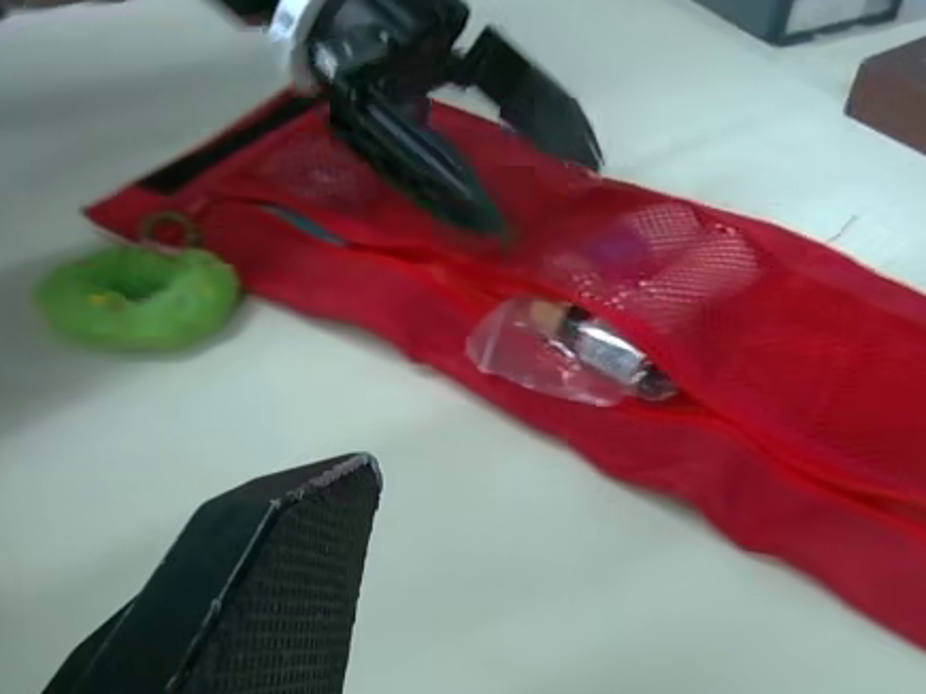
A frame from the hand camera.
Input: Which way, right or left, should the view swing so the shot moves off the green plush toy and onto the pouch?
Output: Right
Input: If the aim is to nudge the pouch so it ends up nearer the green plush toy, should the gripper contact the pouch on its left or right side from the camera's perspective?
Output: Right
